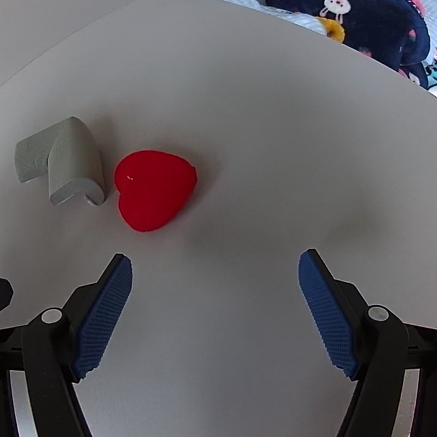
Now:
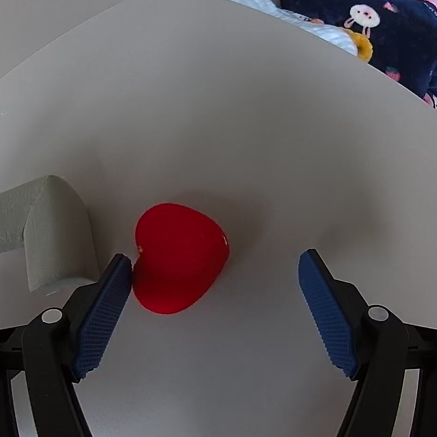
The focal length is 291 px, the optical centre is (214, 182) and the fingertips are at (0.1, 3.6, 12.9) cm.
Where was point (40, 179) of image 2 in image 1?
[64, 120]
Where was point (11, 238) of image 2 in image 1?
[37, 164]
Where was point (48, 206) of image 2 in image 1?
[69, 135]
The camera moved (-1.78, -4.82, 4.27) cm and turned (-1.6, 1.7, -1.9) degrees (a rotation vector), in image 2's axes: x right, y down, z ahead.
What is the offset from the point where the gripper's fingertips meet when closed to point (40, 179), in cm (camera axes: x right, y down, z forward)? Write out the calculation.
Same point in image 1: (64, 120)
Lens distortion: too large to triangulate
Depth ≈ 12.6 cm
Right of the camera ≈ -8.6 cm
Down from the camera ≈ -0.2 cm
Offset = (right, down, depth) - fingertips = (-8.6, -0.2, 12.6) - (0.1, 3.6, 12.9) = (-8.7, -3.8, -0.3) cm
If I closed now, would that point be between the fingertips? no
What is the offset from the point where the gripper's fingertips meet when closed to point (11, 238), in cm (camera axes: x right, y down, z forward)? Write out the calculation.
Same point in image 1: (37, 164)
Lens distortion: too large to triangulate
Depth ≈ 11.7 cm
Right of the camera ≈ -10.1 cm
Down from the camera ≈ 2.8 cm
Offset = (right, down, depth) - fingertips = (-10.1, 2.8, 11.7) - (0.1, 3.6, 12.9) = (-10.2, -0.8, -1.2) cm
If I closed now, would that point be between the fingertips? no
